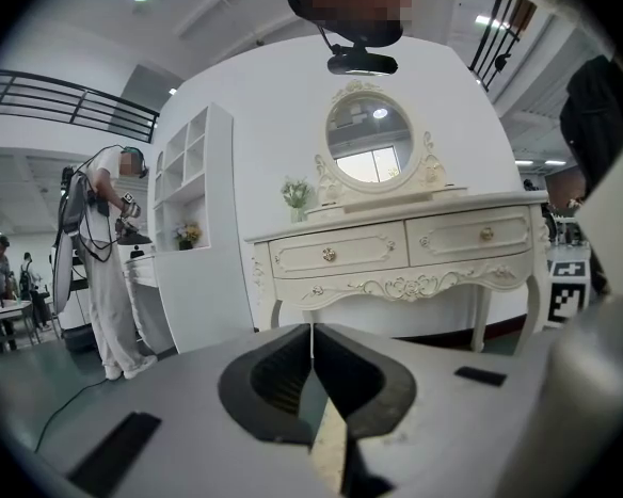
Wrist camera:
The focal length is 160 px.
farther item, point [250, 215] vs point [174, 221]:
point [174, 221]
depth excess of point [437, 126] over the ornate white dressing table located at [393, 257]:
18.3 centimeters
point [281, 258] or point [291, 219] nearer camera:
point [281, 258]
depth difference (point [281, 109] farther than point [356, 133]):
13.7 centimeters
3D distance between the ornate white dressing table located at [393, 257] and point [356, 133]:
76.0 centimeters
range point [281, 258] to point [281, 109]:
110.1 centimeters
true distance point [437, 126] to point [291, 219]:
92.6 centimeters
